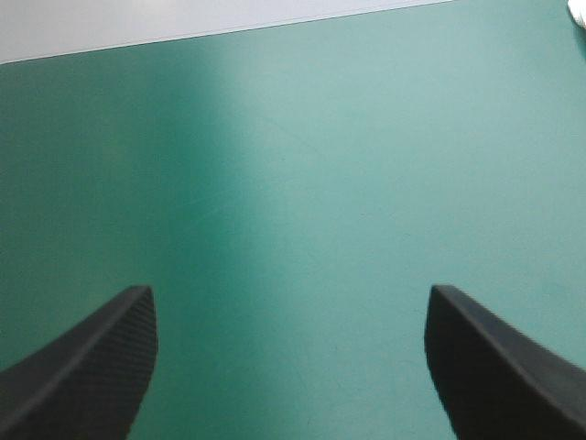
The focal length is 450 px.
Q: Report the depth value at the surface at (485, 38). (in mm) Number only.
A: 638
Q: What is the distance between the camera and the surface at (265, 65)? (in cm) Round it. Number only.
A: 62
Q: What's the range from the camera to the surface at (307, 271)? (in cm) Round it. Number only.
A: 39
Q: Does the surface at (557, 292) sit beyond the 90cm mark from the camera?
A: no
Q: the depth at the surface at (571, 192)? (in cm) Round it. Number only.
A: 43
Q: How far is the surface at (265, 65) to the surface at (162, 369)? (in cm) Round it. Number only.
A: 42
